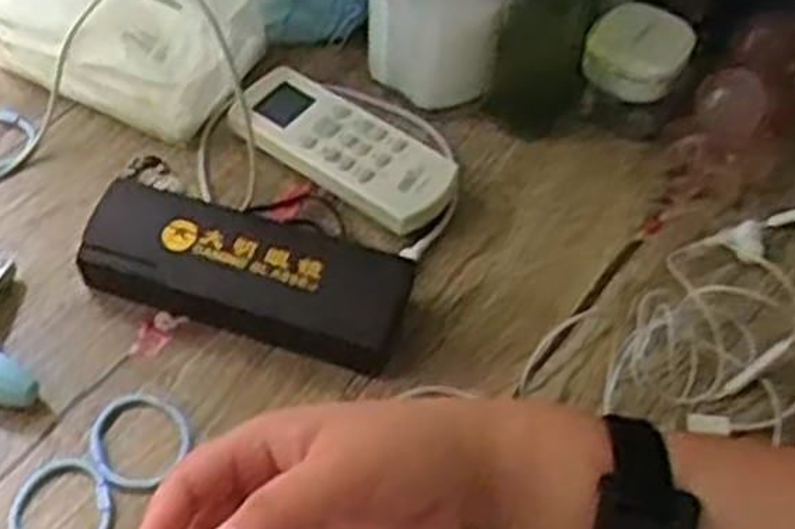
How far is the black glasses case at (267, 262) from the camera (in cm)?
55.0
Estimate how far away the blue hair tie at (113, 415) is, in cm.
51.7
